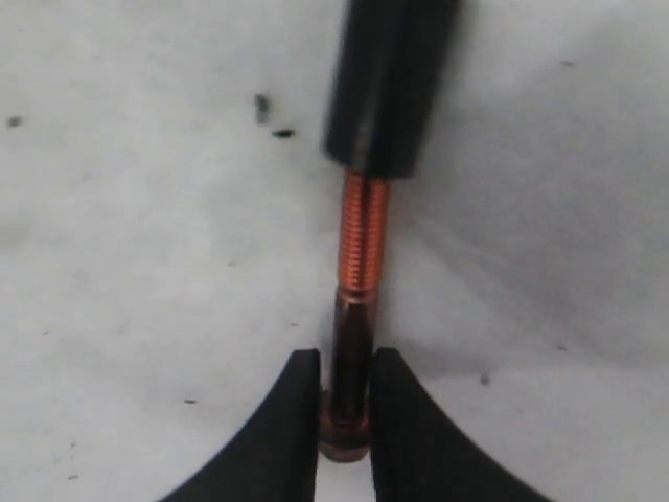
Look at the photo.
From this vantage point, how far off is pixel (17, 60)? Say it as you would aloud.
ten centimetres
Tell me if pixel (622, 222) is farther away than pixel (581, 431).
no
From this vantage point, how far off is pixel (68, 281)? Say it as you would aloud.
thirteen centimetres
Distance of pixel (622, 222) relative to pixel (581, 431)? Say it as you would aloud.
seven centimetres
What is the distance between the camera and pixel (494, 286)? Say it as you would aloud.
twelve centimetres
